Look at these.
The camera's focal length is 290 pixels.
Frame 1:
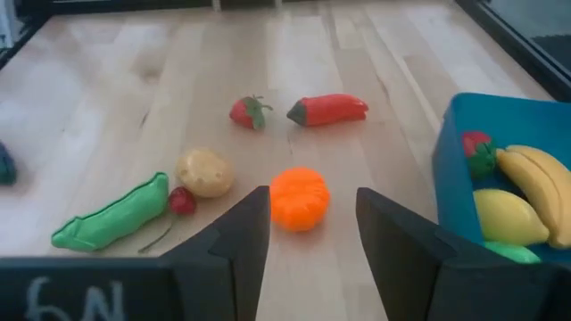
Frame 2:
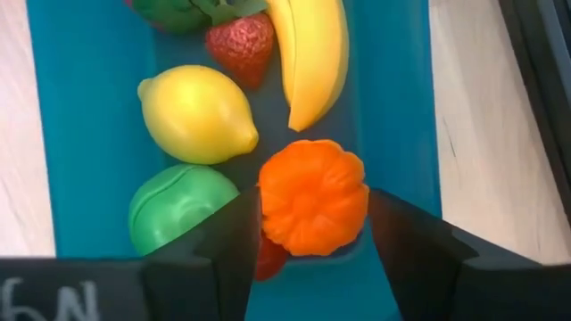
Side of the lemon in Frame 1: right.
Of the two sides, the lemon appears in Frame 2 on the left.
